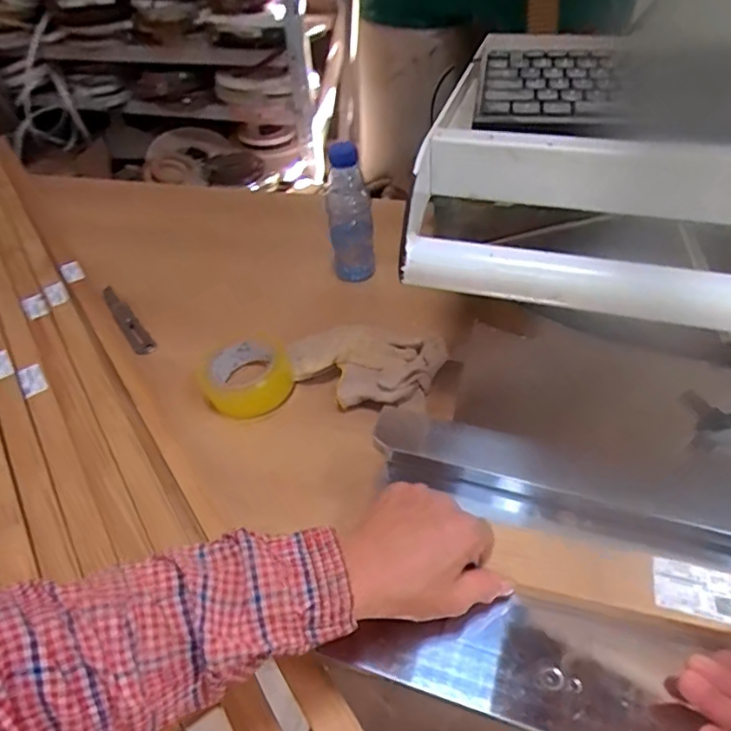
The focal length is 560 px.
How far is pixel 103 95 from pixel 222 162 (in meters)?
0.717

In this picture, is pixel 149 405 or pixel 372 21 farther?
pixel 372 21

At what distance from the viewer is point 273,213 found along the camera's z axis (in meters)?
1.003

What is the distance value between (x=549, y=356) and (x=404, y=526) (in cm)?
176.0

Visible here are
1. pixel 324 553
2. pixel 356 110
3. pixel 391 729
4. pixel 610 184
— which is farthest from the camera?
pixel 356 110

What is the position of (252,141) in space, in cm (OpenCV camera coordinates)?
(-50.6, -100.3, 248.5)

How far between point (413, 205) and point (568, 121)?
0.140 m

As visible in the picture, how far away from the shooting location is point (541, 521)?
49.2 cm

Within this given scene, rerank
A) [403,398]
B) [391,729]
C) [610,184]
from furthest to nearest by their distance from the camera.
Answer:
[391,729]
[403,398]
[610,184]

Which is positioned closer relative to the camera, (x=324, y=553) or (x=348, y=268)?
(x=324, y=553)

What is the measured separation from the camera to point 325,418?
2.229 ft

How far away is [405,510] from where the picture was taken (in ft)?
1.317

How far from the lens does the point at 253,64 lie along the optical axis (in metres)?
2.107

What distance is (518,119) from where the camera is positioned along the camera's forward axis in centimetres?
44.4

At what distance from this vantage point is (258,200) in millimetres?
951

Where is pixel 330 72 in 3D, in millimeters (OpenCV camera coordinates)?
(-157, -1311, 2488)

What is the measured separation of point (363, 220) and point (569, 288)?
0.480 m

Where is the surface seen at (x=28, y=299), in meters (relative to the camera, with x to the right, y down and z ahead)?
(-0.495, -0.096, 0.815)

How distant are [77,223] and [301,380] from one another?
2.194 ft

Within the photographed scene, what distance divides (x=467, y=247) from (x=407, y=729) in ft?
3.586

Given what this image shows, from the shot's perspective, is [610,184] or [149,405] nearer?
[610,184]

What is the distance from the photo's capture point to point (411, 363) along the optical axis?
2.299 feet

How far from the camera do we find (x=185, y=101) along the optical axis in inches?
92.41
